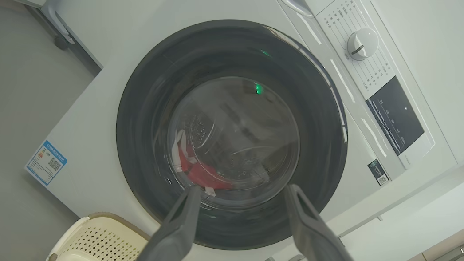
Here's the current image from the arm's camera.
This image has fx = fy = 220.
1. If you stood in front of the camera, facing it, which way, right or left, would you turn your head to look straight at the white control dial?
left
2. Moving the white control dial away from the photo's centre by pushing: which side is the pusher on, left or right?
left
